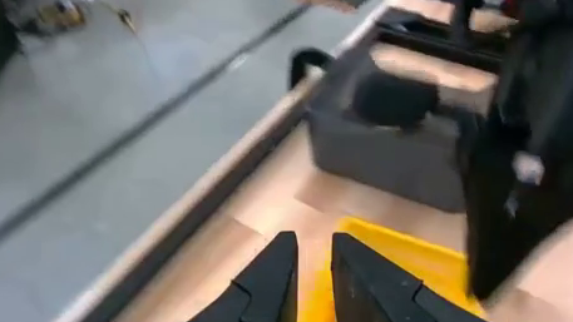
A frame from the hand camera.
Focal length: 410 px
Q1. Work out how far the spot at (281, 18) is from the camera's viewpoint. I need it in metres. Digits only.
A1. 2.487

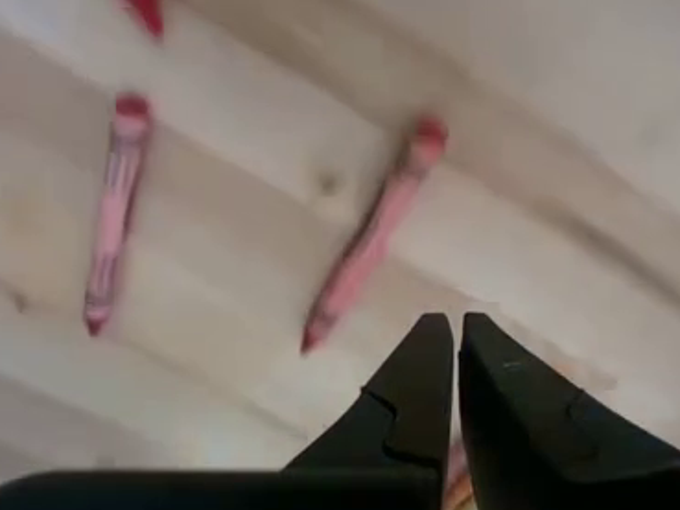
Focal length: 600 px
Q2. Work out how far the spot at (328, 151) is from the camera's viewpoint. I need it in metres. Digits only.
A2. 0.165

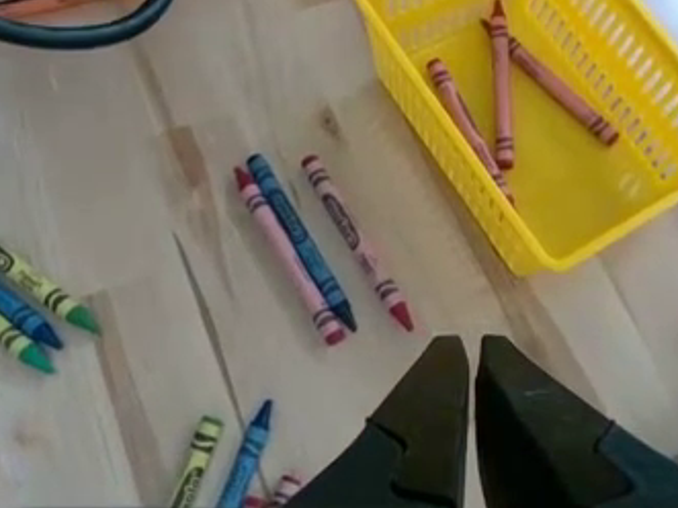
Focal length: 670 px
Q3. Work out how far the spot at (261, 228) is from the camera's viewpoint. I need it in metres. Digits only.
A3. 0.303

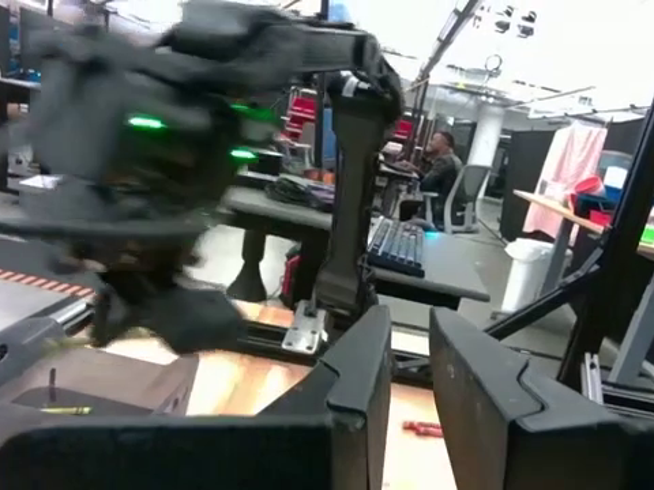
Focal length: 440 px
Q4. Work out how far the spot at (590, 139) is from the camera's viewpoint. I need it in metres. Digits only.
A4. 3.536

